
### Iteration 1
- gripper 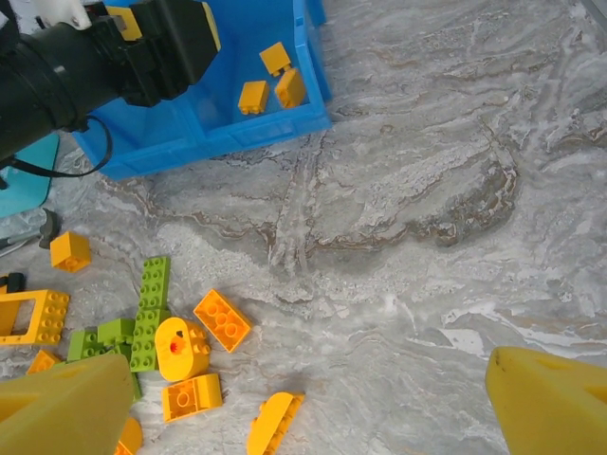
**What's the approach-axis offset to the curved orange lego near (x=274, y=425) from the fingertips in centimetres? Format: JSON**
{"result_cm": 14.0}

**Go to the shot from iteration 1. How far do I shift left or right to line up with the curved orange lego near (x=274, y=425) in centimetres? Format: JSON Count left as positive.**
{"left_cm": 2.7}


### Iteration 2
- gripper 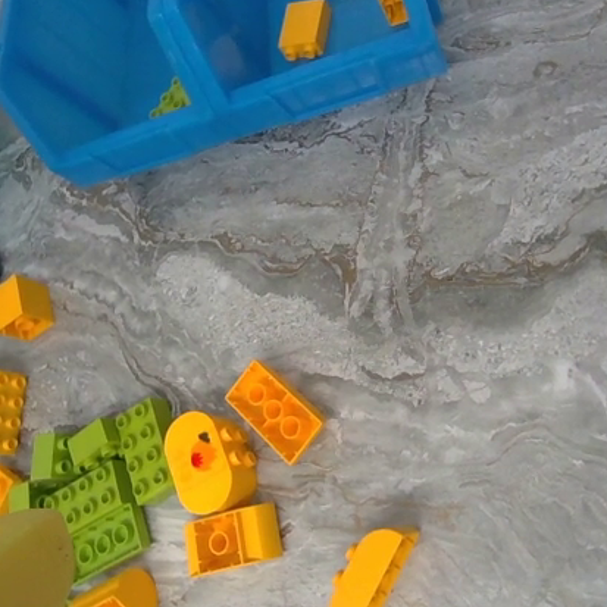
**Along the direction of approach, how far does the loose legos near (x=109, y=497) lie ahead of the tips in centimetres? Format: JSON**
{"result_cm": 21.9}

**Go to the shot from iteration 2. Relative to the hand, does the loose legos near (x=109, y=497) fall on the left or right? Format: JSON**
{"result": "left"}

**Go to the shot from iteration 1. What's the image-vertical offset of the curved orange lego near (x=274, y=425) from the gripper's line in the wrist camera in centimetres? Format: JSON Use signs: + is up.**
{"up_cm": -21.1}

